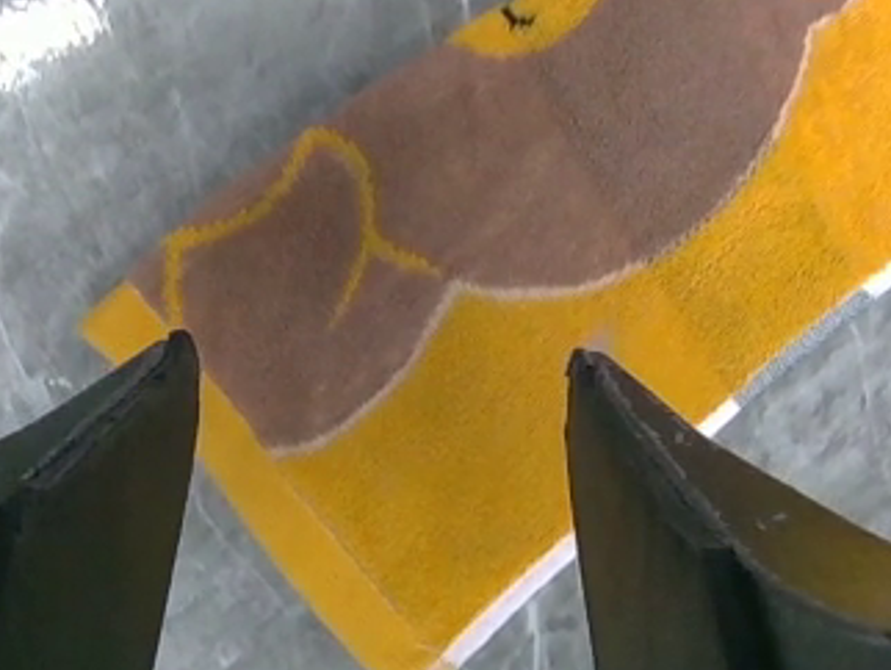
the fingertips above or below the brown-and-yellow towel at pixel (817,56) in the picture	below
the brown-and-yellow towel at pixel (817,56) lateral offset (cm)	11 right
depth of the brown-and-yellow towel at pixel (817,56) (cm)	28
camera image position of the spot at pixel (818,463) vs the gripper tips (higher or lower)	lower
